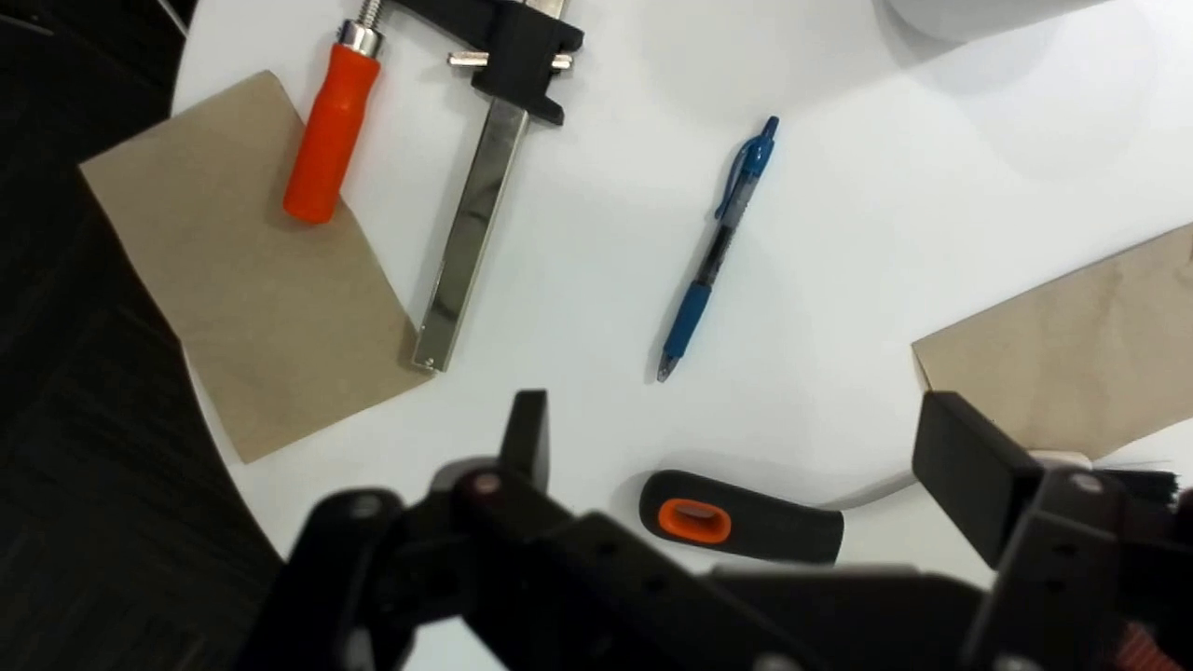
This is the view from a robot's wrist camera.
Is the black handle too wide to fit between gripper fingers that open to 14 millimetres? True or false? Answer: True.
Using the wrist camera's axes, express the position of the pen at pixel 717,253 relative to the black handle at pixel 774,522 as left/right, up/down and forward/back distances. In mm, please. Positive means left and down and forward. Answer: +31, -133, -15
